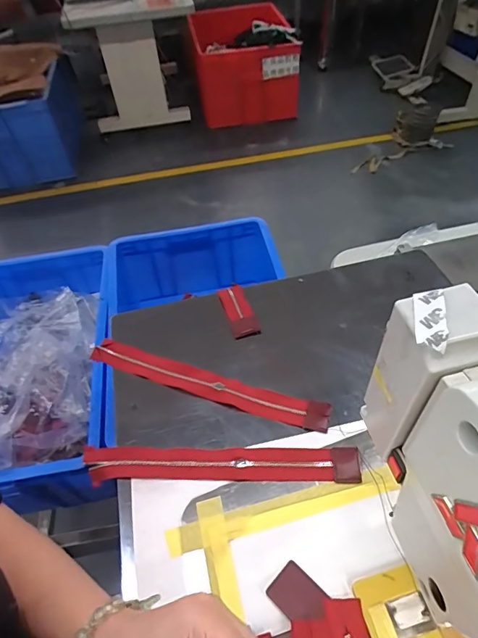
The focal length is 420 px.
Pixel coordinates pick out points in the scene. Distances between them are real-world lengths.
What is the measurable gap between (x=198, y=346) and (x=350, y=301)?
207 mm

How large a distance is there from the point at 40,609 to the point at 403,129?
8.978 feet

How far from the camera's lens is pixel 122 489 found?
16.76 inches

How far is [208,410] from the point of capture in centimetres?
47.5

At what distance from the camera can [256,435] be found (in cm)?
44.6

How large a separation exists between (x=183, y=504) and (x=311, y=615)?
0.471 ft

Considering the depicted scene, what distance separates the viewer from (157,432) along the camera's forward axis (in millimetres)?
463

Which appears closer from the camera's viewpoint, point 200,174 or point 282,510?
point 282,510

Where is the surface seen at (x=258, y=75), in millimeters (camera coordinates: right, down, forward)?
(113, -1386, 2384)

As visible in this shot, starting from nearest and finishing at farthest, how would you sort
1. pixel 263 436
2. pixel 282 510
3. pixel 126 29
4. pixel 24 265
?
pixel 282 510, pixel 263 436, pixel 24 265, pixel 126 29

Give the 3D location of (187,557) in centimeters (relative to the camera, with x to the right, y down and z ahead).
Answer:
(-4.6, 21.4, 37.6)

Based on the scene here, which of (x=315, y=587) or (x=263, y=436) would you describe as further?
(x=263, y=436)

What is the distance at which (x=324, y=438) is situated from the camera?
1.435ft

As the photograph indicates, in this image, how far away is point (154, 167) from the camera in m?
2.52

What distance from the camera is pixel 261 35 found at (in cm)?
219.9

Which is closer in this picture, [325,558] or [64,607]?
[64,607]

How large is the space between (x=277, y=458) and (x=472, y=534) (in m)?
0.25

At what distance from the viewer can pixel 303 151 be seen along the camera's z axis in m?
2.37

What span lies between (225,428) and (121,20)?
8.754ft

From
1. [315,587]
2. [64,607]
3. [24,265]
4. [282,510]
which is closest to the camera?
[64,607]

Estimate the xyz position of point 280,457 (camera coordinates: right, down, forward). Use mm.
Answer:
(42, 140, 426)

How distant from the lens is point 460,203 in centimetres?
203.3

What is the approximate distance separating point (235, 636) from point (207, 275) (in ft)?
2.86
